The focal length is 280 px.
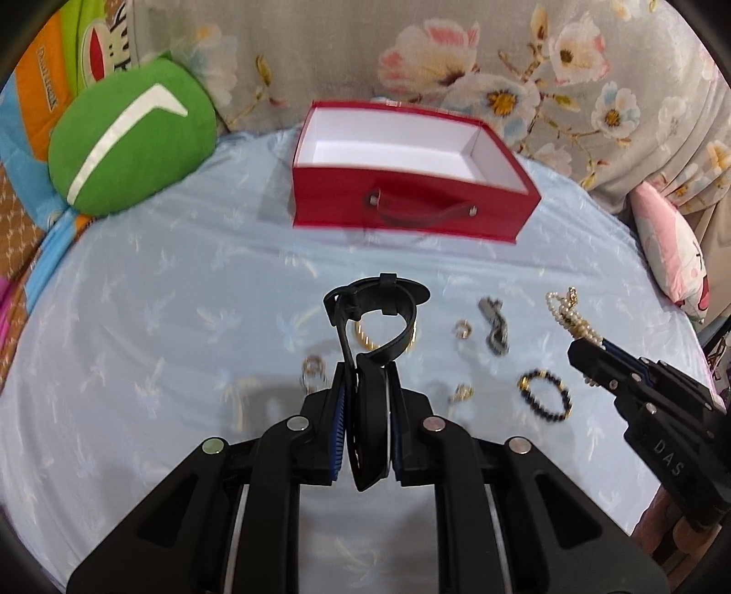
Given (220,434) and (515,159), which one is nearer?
(220,434)

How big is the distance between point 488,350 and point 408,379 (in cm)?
9.3

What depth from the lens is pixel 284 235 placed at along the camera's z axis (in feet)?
1.102

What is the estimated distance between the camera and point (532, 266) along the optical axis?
1.179 ft

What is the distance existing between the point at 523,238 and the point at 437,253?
0.601 feet

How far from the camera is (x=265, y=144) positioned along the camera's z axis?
1.419ft

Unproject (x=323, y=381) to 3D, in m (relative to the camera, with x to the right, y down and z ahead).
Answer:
(-0.035, 0.070, 0.227)

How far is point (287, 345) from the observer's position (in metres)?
0.244

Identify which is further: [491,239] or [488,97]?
[488,97]

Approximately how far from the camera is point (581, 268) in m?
0.384

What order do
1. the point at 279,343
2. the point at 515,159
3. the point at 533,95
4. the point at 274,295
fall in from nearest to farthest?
the point at 279,343 → the point at 274,295 → the point at 515,159 → the point at 533,95

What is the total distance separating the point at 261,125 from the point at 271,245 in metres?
0.365

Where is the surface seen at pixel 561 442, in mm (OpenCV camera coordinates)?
(195, 144, 201)

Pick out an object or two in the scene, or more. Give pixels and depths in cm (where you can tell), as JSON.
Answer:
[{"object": "red box", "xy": [411, 214]}, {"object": "pink pillow", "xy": [667, 255]}, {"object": "blue sheet", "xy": [160, 320], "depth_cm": 23.7}, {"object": "black watch", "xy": [373, 329], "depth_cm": 26.5}, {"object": "black bead bracelet", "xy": [546, 395]}, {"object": "green cushion", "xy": [133, 141]}]

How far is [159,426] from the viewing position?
17.3 cm

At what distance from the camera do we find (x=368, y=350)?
0.250 m

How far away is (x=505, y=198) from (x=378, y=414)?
1.115 ft

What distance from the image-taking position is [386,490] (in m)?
0.175
